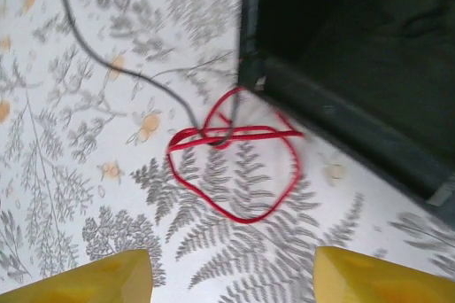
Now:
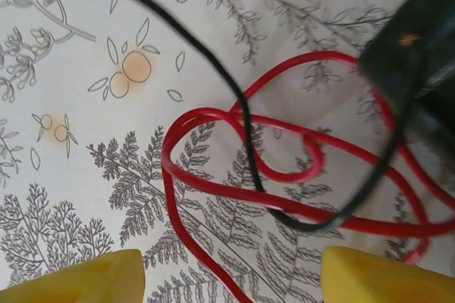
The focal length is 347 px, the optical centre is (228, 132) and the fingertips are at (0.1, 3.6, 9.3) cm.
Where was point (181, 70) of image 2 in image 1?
[173, 118]
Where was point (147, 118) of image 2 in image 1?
[160, 148]
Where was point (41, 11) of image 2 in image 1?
[95, 109]
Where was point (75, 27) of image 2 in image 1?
[115, 111]
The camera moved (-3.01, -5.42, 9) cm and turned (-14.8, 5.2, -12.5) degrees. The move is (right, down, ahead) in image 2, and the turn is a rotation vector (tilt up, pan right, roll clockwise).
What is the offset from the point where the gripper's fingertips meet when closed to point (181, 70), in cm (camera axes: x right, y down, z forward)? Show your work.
Match in image 1: (173, 118)
Lens distortion: small
With the camera's turn undone = (173, 118) rotated by (14.8, -5.2, 12.5) degrees = (151, 8)
Disparity in y = 8 - 70 = -62 px
Pixels from centre = 8 - 132 = -124 px
Depth = (focal length * move down - pixels from centre * move ahead) / disparity = (347 * (-5.42) - (-124) * 9) / (-62) = (-1880.74 - (-1116)) / (-62) = -764.74 / (-62) = 12.3 cm
Right of the camera = (x - centre x) * depth / focal length = (181 - 228) * 12.3 / 347 = -1.7 cm
Down from the camera = (y - centre y) * depth / focal length = (70 - 132) * 12.3 / 347 = -2.2 cm
From the fingertips = (right, down, depth) - fingertips = (-1.7, -2.2, 12.3) - (0.1, 3.6, 9.3) = (-1.8, -5.8, 3.0) cm
Is that point where the fingertips would close? no
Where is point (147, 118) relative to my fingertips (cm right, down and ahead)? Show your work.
Match in image 1: (160, 148)
Lens distortion: small
With the camera's turn undone = (160, 148) rotated by (14.8, -5.2, 12.5) degrees = (132, 38)
Disparity in y = 38 - 118 = -80 px
Pixels from centre = 38 - 132 = -94 px
Depth = (focal length * move down - pixels from centre * move ahead) / disparity = (347 * (-5.42) - (-94) * 9) / (-80) = (-1880.74 - (-846)) / (-80) = -1034.74 / (-80) = 12.9 cm
Right of the camera = (x - centre x) * depth / focal length = (147 - 228) * 12.9 / 347 = -3.0 cm
Down from the camera = (y - centre y) * depth / focal length = (118 - 132) * 12.9 / 347 = -0.5 cm
From the fingertips = (right, down, depth) - fingertips = (-3.0, -0.5, 12.9) - (0.1, 3.6, 9.3) = (-3.1, -4.1, 3.6) cm
Is that point where the fingertips would close? no
